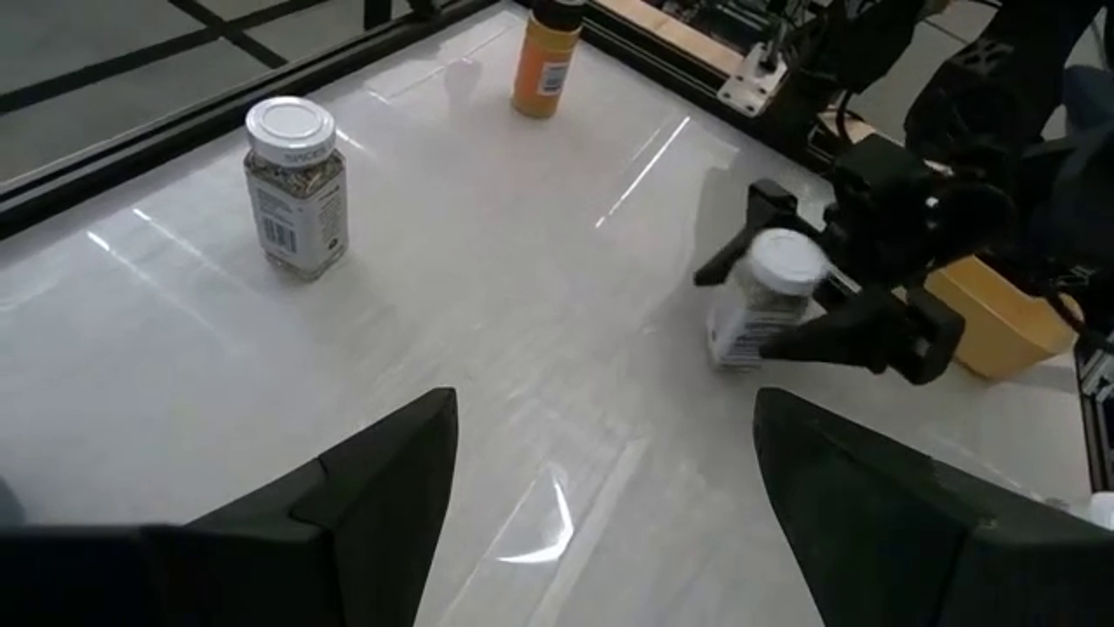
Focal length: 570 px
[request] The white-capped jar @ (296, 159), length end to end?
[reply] approx. 11.4 cm
